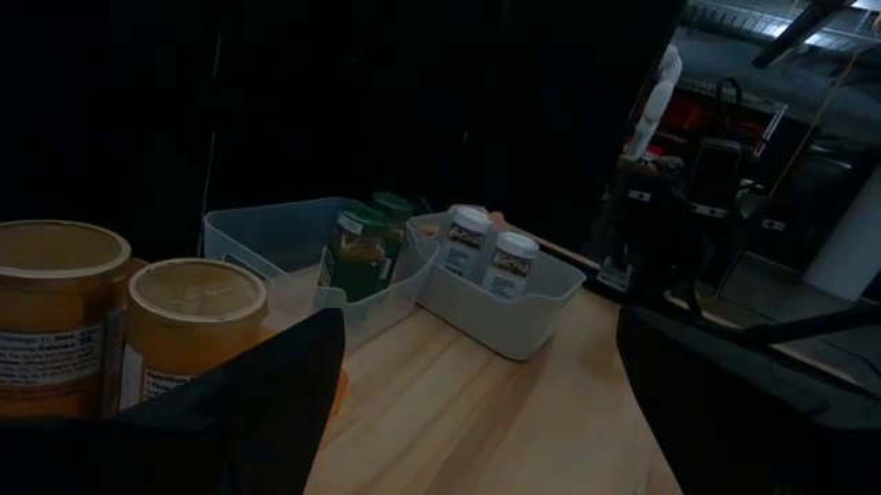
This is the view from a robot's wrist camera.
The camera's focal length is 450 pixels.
1. How far is the round white lid at (x=512, y=242) from the green-lidded jar at (x=353, y=261)? (in mm)
around 164 mm
2. Width across the white-lidded jar at (x=505, y=277), please. (in mm)
around 40 mm
3. Estimate the physical length of the white-lidded jar at (x=505, y=277) from the picture. (in mm)
around 66 mm
4. Work out whether the round white lid at (x=512, y=242) or the green-lidded jar at (x=353, y=261) is the more distant one.
the round white lid
5. From this vantage point, how far off is the white-lidded jar at (x=505, y=277)? (in mm)
around 455 mm
